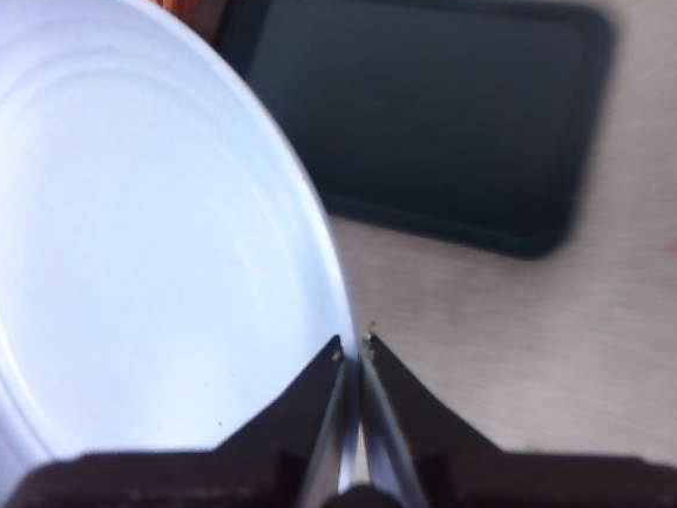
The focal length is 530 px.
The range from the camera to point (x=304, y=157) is 0.356 m.
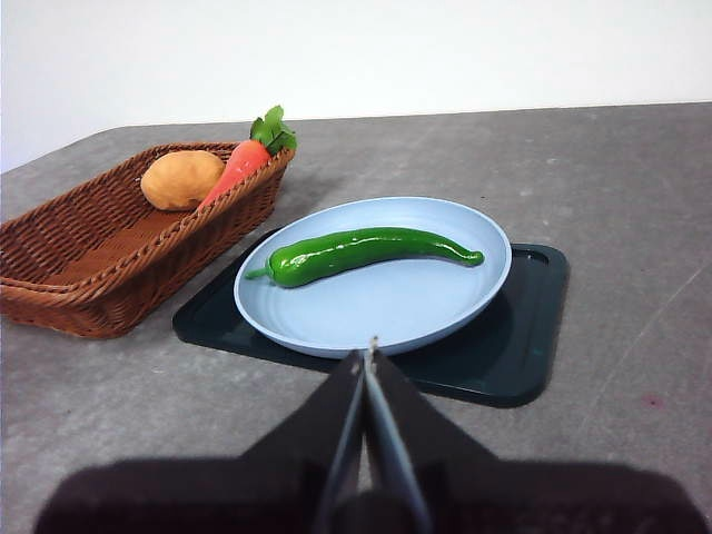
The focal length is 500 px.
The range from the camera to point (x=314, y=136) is 0.753 m.
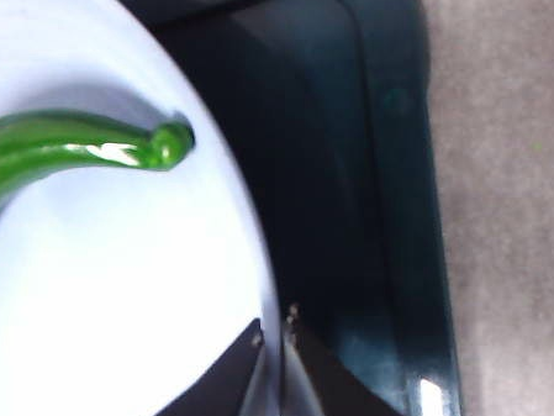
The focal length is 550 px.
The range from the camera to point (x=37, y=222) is 0.178 m.
